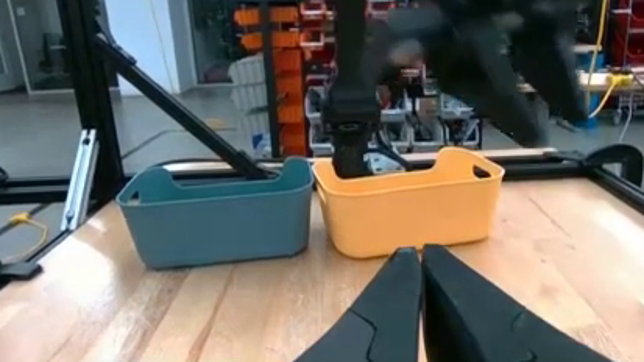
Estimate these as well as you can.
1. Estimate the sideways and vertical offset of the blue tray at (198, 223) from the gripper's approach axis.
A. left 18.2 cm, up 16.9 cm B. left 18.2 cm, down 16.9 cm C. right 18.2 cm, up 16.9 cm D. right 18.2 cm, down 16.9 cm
B
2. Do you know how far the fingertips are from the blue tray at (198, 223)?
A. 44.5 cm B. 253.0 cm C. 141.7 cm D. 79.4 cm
A
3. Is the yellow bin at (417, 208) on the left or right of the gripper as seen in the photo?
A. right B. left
A
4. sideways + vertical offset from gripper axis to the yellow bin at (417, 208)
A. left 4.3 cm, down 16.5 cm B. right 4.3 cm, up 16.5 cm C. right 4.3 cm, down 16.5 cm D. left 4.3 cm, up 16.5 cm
C
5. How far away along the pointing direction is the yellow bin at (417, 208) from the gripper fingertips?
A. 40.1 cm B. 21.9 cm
A
